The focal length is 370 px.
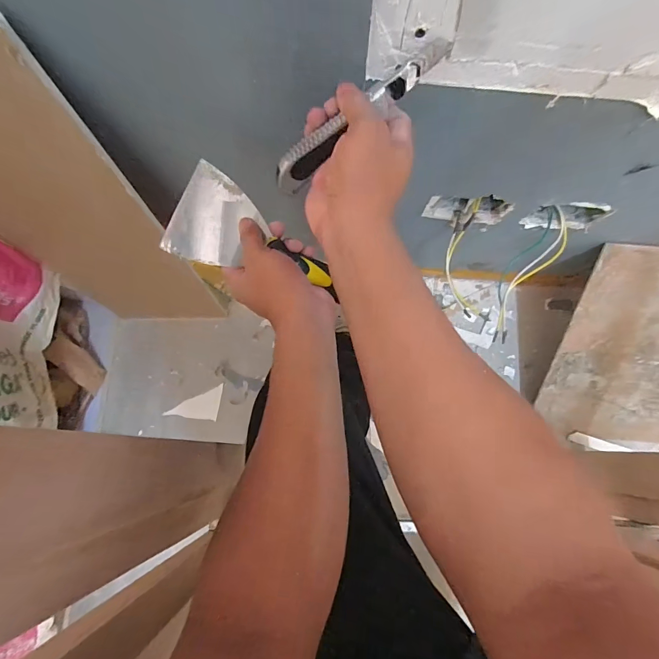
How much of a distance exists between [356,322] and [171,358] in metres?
0.747

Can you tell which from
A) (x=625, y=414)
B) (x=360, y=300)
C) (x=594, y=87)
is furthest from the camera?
(x=625, y=414)

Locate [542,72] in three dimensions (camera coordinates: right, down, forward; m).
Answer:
(0.173, -0.209, 0.303)

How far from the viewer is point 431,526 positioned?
22.0 cm

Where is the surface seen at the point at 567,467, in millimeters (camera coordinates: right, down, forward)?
(132, 77, 206)

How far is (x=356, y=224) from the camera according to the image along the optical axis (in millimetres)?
263

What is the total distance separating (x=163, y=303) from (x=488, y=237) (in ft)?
2.449

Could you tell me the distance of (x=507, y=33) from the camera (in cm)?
27.5

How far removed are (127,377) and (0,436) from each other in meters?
0.770

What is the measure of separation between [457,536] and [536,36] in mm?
350

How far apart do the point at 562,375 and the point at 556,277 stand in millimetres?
249

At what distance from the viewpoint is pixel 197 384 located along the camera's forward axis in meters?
0.909

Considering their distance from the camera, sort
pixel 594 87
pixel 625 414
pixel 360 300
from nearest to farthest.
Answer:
pixel 360 300, pixel 594 87, pixel 625 414

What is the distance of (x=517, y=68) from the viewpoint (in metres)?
0.301

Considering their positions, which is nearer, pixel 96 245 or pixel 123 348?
pixel 96 245

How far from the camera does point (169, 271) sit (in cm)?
82.9

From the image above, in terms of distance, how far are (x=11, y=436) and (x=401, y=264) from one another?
0.247 meters

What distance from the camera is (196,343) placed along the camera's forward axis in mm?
906

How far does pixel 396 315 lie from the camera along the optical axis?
245mm

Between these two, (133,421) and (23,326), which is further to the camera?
(133,421)

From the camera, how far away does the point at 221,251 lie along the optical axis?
1.235 ft

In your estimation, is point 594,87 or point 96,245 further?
point 96,245

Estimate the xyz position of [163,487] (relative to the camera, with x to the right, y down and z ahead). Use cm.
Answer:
(-16.5, 15.7, 37.0)
